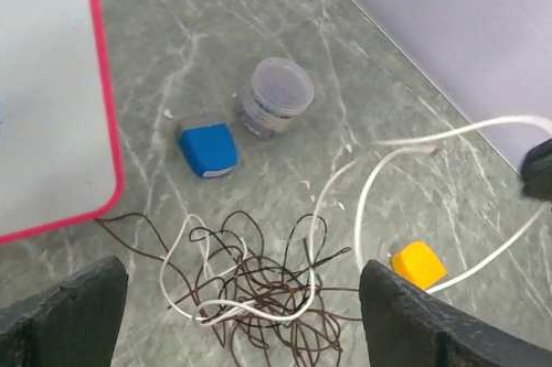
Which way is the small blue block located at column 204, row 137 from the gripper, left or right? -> left
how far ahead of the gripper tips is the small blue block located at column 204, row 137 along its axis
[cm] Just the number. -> 23.3
